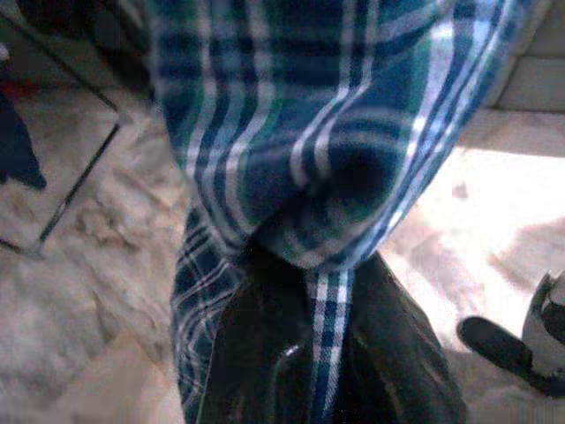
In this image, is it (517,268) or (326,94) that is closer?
(326,94)

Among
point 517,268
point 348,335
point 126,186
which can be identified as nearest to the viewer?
point 348,335

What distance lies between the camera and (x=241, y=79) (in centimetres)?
7.6

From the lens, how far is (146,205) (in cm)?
102.5

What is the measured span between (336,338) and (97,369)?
95.4 cm

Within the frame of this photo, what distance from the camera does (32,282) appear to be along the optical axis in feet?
3.238

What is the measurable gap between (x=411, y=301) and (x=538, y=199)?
928 mm

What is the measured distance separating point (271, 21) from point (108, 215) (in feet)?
3.611

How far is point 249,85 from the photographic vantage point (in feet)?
0.250

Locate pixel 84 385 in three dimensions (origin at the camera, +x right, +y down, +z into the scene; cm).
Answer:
(-46.3, 40.0, 82.1)

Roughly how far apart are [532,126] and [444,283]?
497 millimetres

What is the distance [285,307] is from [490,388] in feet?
2.470

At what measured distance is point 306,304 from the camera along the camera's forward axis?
6.2 cm

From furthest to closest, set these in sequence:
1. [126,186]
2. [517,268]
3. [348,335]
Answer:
[126,186]
[517,268]
[348,335]

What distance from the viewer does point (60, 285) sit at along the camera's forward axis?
3.146ft

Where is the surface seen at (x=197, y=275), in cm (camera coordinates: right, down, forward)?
(-3.3, 2.4, 13.3)

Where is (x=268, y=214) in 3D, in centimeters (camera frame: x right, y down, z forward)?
(-0.3, 0.0, 6.7)

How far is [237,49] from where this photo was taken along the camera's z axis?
0.074m

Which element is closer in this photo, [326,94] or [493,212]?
[326,94]

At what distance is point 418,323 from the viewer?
0.061 m

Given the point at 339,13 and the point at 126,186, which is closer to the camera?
the point at 339,13

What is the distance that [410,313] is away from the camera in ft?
0.203
